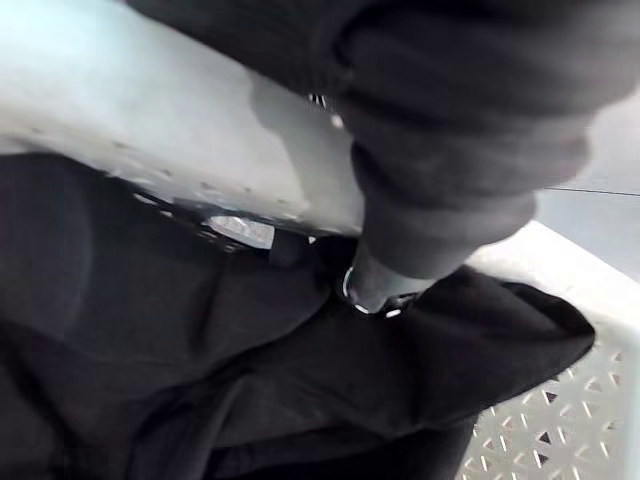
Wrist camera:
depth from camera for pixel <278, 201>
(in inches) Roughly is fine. The estimated depth of pixel <278, 201> from the camera is 3 in.
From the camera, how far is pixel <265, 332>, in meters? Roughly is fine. The estimated depth of pixel <265, 332> from the camera is 0.10 m.
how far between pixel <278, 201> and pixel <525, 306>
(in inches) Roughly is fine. The estimated distance from pixel <525, 306> to pixel <278, 201> is 4 in.
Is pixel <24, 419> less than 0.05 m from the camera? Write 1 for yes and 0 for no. 0
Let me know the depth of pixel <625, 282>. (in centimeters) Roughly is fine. The z-distance from the camera to pixel <625, 282> is 11 cm.
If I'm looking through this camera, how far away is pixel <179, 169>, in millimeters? The depth of pixel <179, 169> is 76 mm.
